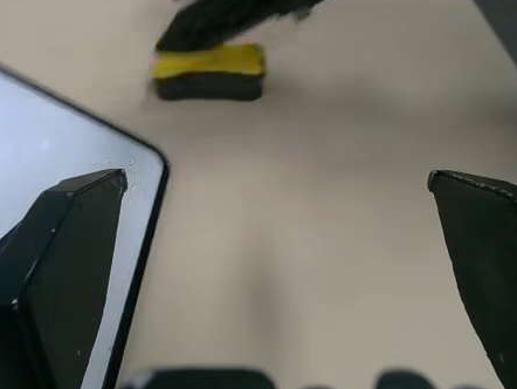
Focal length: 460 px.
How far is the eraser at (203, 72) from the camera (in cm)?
28.1
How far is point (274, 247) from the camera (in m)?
0.206
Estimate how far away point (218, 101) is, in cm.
28.0
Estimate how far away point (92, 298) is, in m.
0.081
